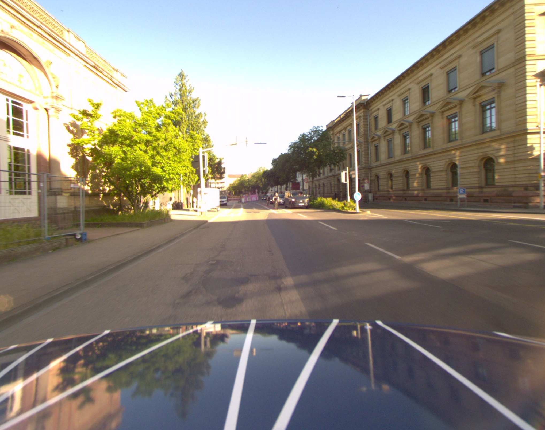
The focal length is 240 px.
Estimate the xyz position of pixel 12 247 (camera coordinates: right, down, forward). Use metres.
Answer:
(-6.47, 0.82, 5.60)

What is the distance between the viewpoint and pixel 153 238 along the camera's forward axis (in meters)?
9.53

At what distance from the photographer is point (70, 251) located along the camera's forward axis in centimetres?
707

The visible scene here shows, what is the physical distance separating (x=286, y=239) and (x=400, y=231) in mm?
4636

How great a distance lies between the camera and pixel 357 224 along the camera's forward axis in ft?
41.7

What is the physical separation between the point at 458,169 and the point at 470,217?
12071mm

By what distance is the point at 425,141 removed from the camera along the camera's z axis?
29.3 meters

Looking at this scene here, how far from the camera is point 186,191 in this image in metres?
33.9

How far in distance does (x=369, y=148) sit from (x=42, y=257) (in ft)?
140

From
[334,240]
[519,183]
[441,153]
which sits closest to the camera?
[334,240]

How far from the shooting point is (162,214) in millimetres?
14461

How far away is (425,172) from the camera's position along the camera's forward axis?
2972cm

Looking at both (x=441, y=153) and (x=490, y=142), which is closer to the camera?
(x=490, y=142)

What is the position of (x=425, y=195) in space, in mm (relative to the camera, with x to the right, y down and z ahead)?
(17233, -2296, 29132)

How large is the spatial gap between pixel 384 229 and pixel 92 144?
14.9m

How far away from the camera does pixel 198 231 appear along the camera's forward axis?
12.4m

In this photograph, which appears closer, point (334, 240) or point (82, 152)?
point (334, 240)

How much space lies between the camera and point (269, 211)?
2400 centimetres

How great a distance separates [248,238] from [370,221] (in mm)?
7525

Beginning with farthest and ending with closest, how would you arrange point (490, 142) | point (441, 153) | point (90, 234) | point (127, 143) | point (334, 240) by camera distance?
point (441, 153)
point (490, 142)
point (127, 143)
point (90, 234)
point (334, 240)

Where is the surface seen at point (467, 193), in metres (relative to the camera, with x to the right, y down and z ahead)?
(15.99, -1.90, 21.54)

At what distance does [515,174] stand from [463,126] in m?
6.71

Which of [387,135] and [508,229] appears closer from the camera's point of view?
[508,229]
